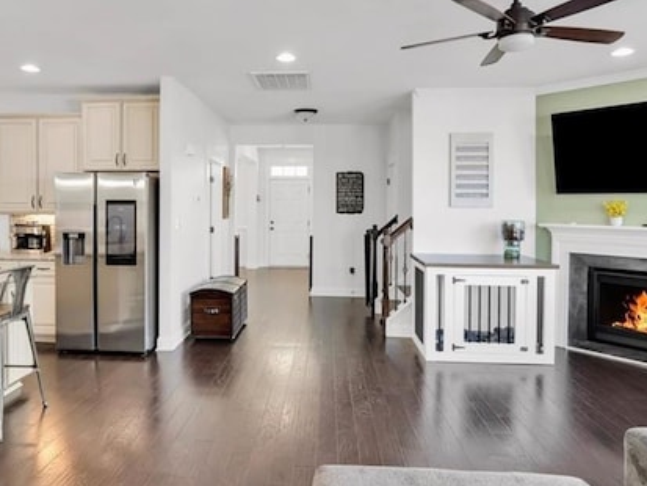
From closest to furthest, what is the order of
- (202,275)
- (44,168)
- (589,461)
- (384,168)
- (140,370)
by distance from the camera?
(589,461), (140,370), (44,168), (202,275), (384,168)

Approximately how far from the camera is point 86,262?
460cm

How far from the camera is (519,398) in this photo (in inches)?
150

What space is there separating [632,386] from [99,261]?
15.2ft

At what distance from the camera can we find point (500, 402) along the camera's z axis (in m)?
3.74

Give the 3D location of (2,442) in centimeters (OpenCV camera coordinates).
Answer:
(-186, 115, 284)

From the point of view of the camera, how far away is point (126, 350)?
464 centimetres

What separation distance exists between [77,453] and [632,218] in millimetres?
4873

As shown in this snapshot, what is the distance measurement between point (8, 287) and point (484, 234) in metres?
4.42

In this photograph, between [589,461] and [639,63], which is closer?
[589,461]

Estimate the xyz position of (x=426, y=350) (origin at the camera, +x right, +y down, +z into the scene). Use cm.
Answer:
(93, 96, 469)

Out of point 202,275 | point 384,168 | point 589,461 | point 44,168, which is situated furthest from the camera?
point 384,168

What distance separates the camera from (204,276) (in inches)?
241

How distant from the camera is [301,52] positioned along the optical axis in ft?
12.6

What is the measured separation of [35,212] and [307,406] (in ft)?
12.1

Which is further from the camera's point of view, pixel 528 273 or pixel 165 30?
pixel 528 273

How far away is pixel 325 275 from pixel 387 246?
220 cm

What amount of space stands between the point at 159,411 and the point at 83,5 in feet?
8.69

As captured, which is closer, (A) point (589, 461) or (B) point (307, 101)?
(A) point (589, 461)

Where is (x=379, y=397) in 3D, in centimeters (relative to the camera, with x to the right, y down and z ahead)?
(40, 111, 373)

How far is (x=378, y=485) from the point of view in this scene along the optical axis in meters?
1.74

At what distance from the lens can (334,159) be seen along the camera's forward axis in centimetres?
756

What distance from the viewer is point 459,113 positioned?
17.1 feet
